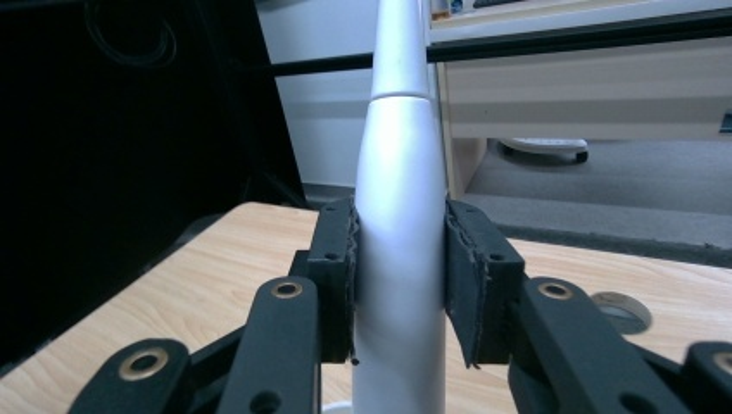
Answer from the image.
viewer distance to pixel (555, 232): 51.9 inches
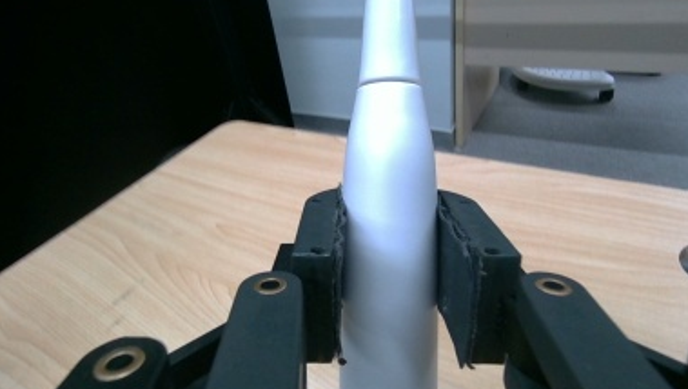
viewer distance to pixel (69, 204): 37.4 inches
